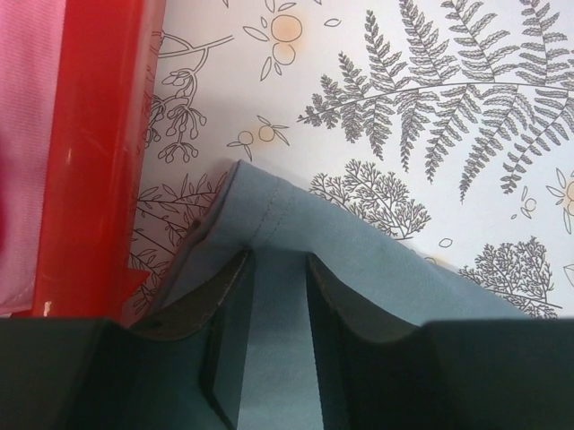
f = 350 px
Give the depth of the surface at column 145, row 264 relative to the camera. Answer in a sentence. In this image, the depth of the surface at column 145, row 264 is roughly 14.9 centimeters.
From this vantage point, how far off is the surface at column 151, row 61? Answer in a sentence. Looking through the camera, the surface at column 151, row 61 is about 13.3 centimeters away.
Estimate depth: the surface at column 205, row 61. Answer in a sentence. The estimated depth of the surface at column 205, row 61 from the camera is 14.1 centimeters.
what depth is the surface at column 273, row 336 at
Answer in a sentence. The surface at column 273, row 336 has a depth from the camera of 15.3 centimeters.
